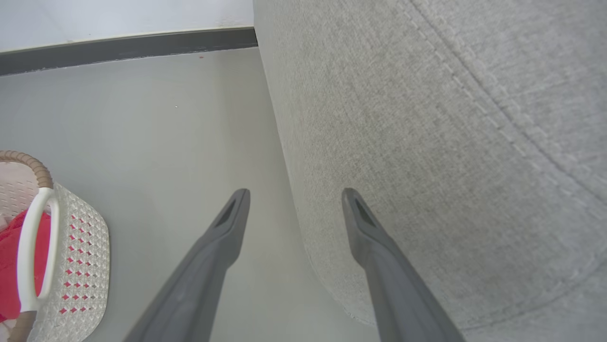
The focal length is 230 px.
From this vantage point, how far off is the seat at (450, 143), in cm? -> 8.9
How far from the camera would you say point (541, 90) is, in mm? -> 76
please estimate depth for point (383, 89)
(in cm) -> 10.7
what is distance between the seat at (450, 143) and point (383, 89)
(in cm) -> 3.9
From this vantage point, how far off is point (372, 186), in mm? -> 118
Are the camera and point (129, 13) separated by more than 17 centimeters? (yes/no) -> Yes
